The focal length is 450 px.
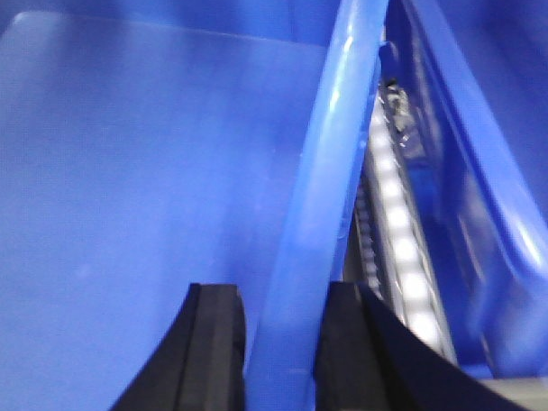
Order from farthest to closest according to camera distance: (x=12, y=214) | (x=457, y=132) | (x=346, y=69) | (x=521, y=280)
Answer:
(x=12, y=214) → (x=457, y=132) → (x=521, y=280) → (x=346, y=69)

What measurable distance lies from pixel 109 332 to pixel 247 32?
248mm

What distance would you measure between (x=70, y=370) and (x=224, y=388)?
0.24m

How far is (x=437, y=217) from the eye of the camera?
417 mm

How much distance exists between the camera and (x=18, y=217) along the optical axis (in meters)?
0.30

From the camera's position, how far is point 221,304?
98 millimetres

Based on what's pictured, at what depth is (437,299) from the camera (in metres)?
0.39

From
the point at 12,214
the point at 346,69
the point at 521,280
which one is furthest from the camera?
the point at 12,214

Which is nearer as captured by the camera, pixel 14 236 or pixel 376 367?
pixel 376 367

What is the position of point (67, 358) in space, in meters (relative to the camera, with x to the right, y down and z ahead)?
(-0.124, 0.092, 0.272)

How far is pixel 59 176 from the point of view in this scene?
1.027 feet

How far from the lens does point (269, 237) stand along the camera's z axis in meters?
0.31

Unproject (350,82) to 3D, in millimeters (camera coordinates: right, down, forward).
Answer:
(26, -43, 154)

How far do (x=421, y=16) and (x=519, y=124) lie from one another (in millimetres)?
210

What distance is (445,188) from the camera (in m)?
0.36

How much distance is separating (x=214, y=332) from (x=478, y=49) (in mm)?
555

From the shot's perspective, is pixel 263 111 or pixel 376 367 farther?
pixel 263 111

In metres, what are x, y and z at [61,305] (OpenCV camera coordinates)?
(-0.126, 0.059, 0.268)

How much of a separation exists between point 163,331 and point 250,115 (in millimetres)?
165

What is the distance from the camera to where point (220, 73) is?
13.60 inches

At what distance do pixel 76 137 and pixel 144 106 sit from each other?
5.4 cm

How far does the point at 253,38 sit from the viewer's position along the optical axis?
1.188 feet

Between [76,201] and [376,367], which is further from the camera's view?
[76,201]
